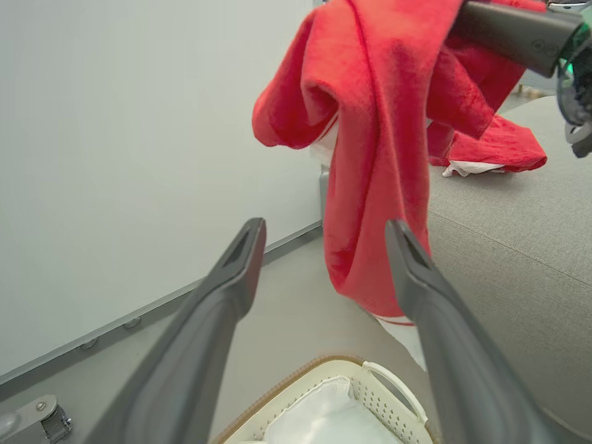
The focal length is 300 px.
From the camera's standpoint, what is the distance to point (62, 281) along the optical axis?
23.83 inches

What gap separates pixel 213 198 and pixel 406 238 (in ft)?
2.159

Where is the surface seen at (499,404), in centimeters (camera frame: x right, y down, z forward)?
(4.4, 3.9, 5.9)

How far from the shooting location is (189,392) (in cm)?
6.2

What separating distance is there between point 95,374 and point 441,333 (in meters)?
0.801

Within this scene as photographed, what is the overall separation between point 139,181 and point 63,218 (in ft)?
0.478

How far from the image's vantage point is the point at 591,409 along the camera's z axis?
339 mm

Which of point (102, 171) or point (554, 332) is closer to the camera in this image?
point (554, 332)

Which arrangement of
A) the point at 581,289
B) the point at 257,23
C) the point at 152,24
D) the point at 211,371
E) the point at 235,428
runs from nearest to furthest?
the point at 211,371
the point at 581,289
the point at 235,428
the point at 152,24
the point at 257,23

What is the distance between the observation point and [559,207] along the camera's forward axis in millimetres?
418

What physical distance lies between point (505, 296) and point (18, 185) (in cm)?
78.4

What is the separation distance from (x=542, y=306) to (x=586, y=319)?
0.157 ft

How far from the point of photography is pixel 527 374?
39.5 cm

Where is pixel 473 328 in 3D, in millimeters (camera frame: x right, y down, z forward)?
(47, 28, 75)

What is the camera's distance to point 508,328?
1.323 ft

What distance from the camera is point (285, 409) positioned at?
0.472m

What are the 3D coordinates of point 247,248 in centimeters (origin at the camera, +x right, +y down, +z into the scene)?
(-1.6, 0.9, 10.2)

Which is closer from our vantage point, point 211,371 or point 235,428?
point 211,371

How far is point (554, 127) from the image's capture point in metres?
0.688

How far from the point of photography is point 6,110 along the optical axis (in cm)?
46.6

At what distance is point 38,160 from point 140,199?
173 millimetres

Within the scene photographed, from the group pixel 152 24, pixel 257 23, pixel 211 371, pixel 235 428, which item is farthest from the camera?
pixel 257 23

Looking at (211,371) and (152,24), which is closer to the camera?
(211,371)
